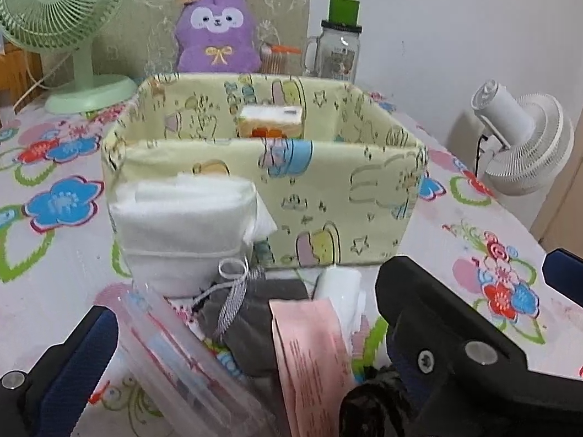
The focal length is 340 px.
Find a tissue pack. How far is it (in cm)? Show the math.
Position in the image: (270, 120)
Endpoints: (237, 121), (302, 121)
Span in pixels = 302 − 237 = 65 px
True span ≈ 5.3 cm
Depth = focal length × true span / span in pixels = 340 × 5.3 / 65 = 27.7 cm
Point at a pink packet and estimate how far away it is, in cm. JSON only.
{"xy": [311, 375], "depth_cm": 14.6}
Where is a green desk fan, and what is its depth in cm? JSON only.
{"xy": [60, 0], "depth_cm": 33.3}
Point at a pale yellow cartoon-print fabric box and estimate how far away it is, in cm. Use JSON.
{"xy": [335, 210], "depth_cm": 20.3}
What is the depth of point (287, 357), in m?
0.149
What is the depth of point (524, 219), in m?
1.018
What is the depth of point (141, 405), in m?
0.152
